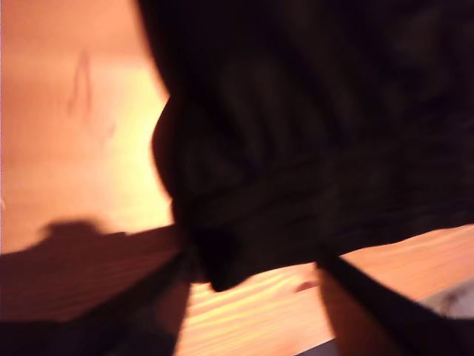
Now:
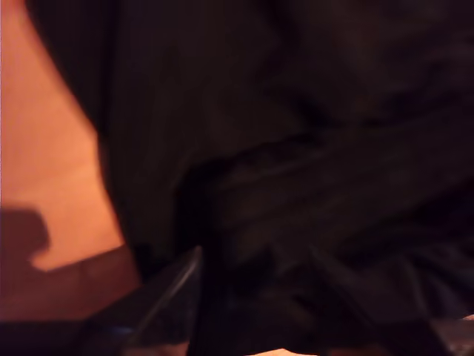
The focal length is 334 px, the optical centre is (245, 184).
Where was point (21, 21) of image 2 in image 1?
out of view
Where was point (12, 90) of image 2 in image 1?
out of view
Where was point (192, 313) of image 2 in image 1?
on the gripper
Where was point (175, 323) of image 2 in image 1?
on the gripper
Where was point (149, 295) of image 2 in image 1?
on the gripper
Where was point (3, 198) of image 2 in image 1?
out of view
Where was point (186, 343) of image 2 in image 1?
on the gripper
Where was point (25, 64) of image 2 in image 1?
out of view
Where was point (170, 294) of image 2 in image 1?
on the gripper
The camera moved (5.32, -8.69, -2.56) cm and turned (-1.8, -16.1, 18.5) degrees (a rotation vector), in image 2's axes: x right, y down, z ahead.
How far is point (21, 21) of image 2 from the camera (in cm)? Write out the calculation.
Match in image 1: out of view, so can't triangulate
Depth ≈ 19.1 cm
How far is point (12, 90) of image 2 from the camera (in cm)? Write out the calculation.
Match in image 1: out of view, so can't triangulate
Depth ≈ 18.9 cm
